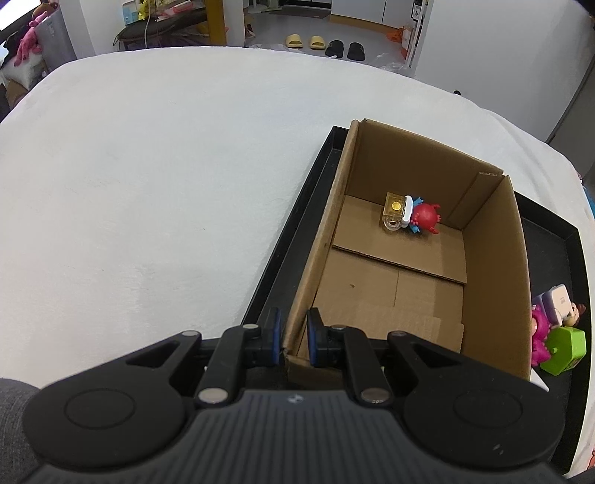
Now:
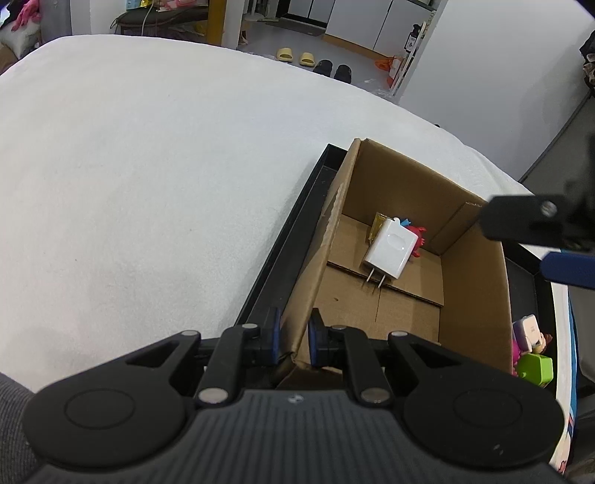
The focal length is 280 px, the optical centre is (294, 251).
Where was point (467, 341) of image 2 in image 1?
[484, 318]
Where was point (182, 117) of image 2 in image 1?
[188, 122]
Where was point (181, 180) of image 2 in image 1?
[191, 182]
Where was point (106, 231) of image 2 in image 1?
[126, 240]
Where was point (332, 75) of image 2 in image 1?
[344, 55]
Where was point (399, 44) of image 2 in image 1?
[406, 14]
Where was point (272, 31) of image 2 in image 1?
[276, 20]
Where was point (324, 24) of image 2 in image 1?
[329, 5]
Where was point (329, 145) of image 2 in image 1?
[335, 127]
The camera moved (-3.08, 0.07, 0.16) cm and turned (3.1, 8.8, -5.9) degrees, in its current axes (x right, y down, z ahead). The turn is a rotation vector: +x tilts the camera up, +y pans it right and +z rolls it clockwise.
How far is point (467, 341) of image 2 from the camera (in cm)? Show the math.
Match in image 1: (484, 318)
Lens distortion: too large to triangulate
Depth by eye ≈ 18.9 cm
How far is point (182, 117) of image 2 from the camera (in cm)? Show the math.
Match in image 1: (188, 122)
Lens distortion: too large to triangulate
Depth by eye ≈ 33.6 cm
